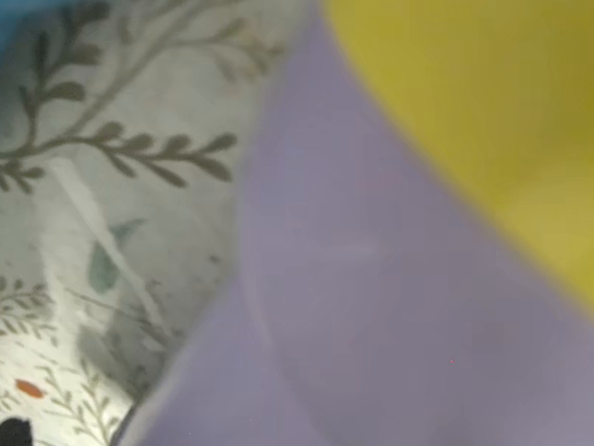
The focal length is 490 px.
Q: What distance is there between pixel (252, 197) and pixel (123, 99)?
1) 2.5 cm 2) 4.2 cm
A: 1
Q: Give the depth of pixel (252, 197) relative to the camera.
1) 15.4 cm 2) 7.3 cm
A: 2
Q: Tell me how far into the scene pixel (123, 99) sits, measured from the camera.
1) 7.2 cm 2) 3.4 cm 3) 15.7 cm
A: 1
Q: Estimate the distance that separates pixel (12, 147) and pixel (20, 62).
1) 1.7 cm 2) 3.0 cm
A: 1
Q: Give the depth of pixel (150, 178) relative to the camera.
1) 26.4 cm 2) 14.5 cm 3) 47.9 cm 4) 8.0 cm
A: 4
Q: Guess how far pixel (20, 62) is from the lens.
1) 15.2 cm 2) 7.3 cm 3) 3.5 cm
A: 2
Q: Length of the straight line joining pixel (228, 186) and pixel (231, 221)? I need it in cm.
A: 0.6 cm
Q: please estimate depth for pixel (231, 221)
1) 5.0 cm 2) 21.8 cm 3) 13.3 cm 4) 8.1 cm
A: 4
